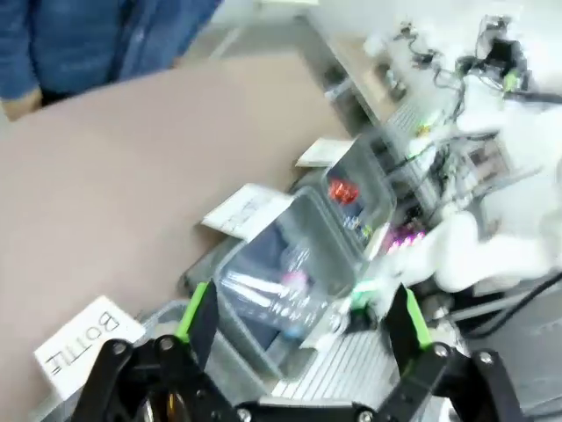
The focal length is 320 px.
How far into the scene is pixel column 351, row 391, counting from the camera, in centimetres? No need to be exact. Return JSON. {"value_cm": 83}
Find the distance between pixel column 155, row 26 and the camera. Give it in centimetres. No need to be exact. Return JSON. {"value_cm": 47}
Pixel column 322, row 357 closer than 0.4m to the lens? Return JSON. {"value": false}
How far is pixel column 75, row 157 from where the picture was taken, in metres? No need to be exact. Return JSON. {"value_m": 0.41}
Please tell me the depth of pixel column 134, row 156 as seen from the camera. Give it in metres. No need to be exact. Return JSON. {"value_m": 0.48}
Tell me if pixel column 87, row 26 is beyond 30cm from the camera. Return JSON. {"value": true}
